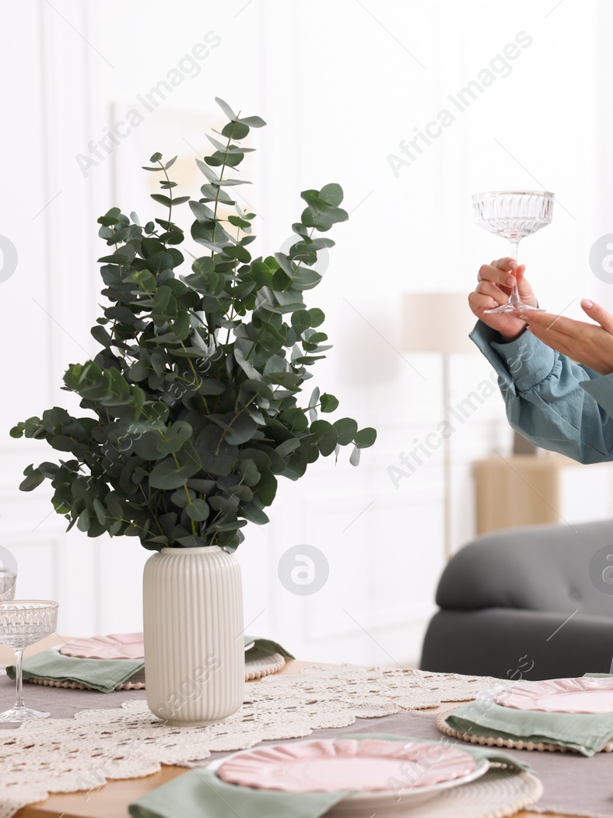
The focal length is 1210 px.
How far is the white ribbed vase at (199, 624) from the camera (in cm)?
130.4
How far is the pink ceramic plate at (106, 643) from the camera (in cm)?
170.5
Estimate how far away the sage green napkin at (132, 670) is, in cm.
158.4
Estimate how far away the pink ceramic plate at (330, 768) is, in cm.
107.3
